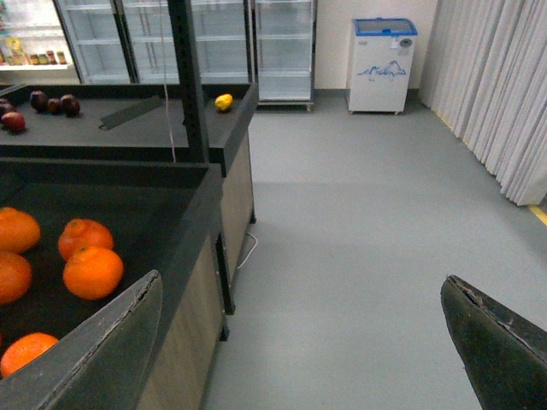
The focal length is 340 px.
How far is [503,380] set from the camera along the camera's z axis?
0.251ft

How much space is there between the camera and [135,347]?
0.083m

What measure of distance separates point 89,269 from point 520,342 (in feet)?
2.086

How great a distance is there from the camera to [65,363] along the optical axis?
6.4cm

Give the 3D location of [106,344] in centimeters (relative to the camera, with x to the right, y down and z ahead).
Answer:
(-3.5, 2.9, 7.1)

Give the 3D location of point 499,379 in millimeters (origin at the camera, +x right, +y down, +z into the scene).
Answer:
(52, 39, 78)

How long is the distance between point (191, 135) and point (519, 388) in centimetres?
89.9

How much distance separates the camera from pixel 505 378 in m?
0.076

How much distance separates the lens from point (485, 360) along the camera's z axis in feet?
0.268

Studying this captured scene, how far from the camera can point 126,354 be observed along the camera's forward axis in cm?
7.9

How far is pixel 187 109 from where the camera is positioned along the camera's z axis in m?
0.864

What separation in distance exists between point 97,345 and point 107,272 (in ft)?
1.945

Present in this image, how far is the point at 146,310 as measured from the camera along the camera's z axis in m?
0.088

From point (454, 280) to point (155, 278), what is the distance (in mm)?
83

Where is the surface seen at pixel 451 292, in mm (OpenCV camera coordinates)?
(50, 23, 95)

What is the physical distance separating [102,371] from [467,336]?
0.088m

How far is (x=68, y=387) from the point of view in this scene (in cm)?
6.1
